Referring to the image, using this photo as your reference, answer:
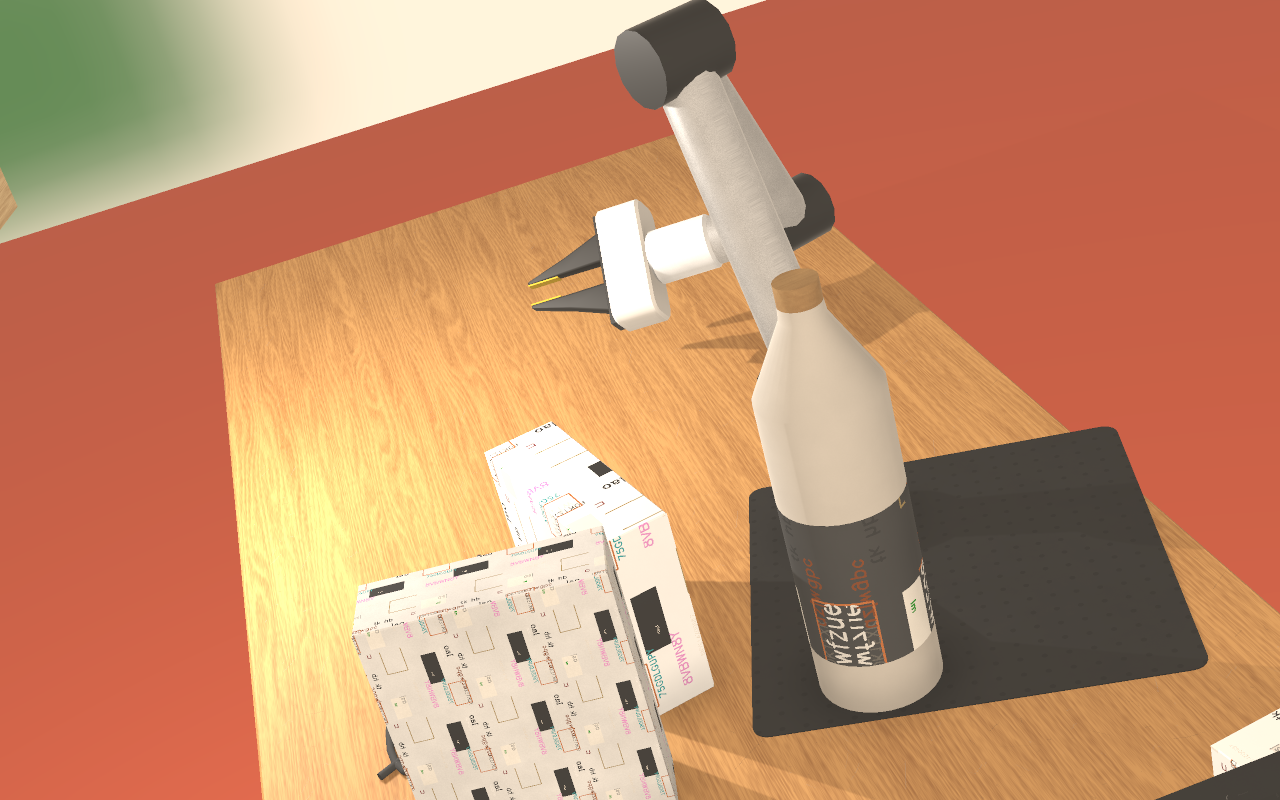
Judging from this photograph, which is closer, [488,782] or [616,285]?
[488,782]

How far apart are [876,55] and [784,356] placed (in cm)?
405.1

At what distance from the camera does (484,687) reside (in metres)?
1.055

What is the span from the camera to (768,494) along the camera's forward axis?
4.702ft

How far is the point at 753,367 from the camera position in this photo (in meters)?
1.645

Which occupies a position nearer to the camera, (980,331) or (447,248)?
(447,248)

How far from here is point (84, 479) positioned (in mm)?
3706

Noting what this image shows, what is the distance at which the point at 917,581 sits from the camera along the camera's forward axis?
3.698ft

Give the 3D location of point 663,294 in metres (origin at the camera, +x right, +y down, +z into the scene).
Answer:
(0.022, -0.100, 1.592)

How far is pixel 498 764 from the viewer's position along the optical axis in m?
1.083

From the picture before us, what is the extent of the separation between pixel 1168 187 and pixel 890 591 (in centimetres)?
280.7

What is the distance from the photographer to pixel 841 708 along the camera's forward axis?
45.94 inches

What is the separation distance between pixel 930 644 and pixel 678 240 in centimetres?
54.1

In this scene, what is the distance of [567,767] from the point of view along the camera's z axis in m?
1.088

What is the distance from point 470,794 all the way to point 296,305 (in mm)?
1104

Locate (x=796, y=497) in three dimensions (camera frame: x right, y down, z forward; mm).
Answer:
(101, 63, 1085)

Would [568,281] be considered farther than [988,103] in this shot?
No
